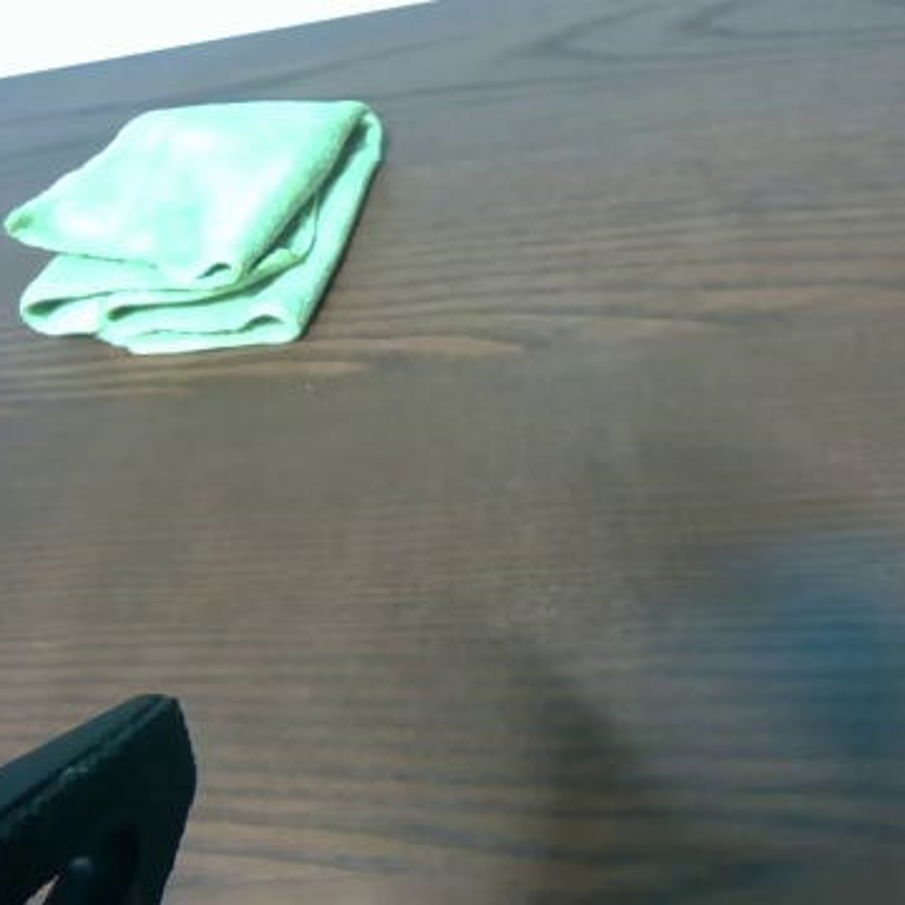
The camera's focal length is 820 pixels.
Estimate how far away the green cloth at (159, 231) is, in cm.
36.2
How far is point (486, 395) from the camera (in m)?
0.298
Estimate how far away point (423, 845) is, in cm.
20.3
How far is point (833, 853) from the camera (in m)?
0.188
